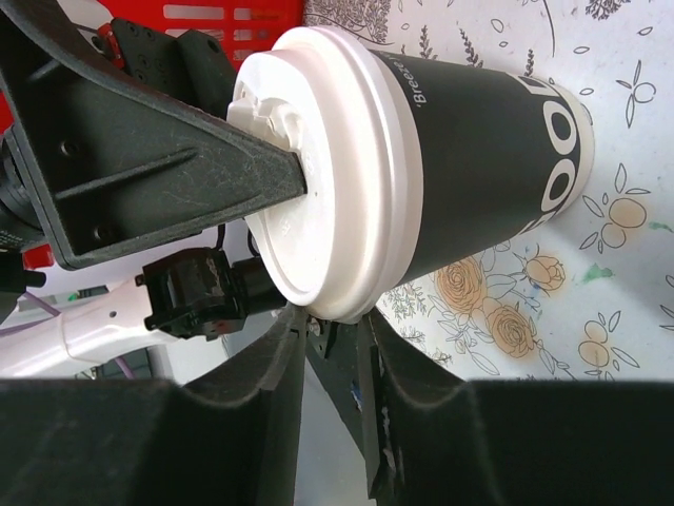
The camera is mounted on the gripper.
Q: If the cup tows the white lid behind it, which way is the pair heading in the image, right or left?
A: right
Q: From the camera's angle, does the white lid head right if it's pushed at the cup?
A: yes
